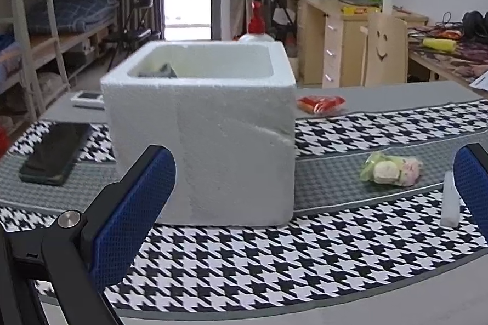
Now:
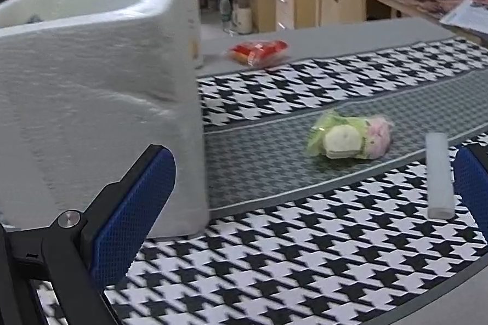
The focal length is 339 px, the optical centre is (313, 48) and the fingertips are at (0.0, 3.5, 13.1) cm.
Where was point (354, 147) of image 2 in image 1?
[393, 176]
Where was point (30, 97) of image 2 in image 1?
[196, 125]
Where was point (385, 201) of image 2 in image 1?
[412, 213]
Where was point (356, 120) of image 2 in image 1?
[395, 158]
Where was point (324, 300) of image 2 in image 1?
[368, 267]
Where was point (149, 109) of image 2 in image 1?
[277, 138]
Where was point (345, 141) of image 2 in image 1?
[387, 171]
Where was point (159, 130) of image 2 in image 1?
[280, 151]
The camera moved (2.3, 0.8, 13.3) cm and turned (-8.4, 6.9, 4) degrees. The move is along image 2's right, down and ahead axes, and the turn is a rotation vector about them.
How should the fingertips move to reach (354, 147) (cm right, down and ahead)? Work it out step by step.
Same point in image 1: (393, 176)
Lens distortion: too large to triangulate
Estimated depth ~ 28.0 cm
Right of the camera ~ 3.5 cm
Down from the camera ~ 8.4 cm
From the fingertips = (right, down, depth) - fingertips = (3.5, 8.4, 28.0) - (0.0, 3.5, 13.1) = (3.5, 4.9, 14.9) cm
Between the fingers? no
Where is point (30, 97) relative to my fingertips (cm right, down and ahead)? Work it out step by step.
Same point in image 1: (196, 125)
Lens distortion: too large to triangulate
Estimated depth ~ 13.4 cm
Right of the camera ~ -15.4 cm
Down from the camera ~ 2.6 cm
From the fingertips = (right, down, depth) - fingertips = (-15.4, 2.6, 13.4) - (0.0, 3.5, 13.1) = (-15.4, -0.9, 0.3) cm
Between the fingers? no
